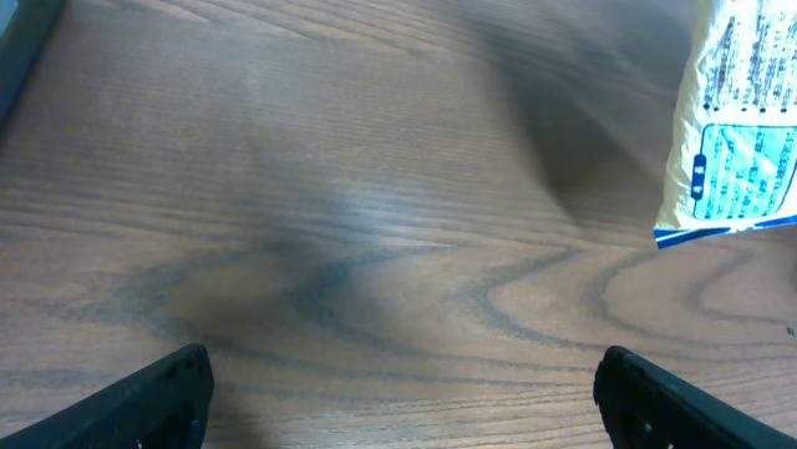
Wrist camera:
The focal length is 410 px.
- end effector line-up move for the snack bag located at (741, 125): Right: 0.18m, up: 0.03m.
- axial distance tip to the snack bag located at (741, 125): 0.14m.
